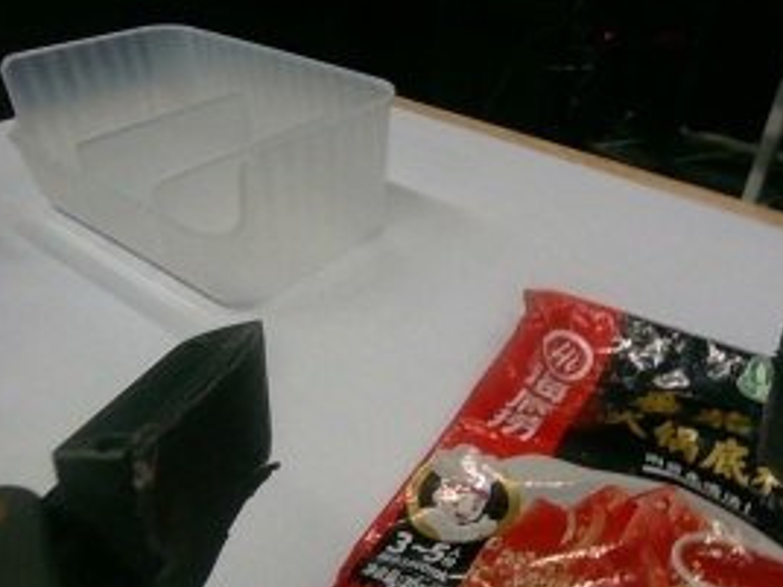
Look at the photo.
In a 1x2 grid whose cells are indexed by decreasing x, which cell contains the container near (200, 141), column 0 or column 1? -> column 1
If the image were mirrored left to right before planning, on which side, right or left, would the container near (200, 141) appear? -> right
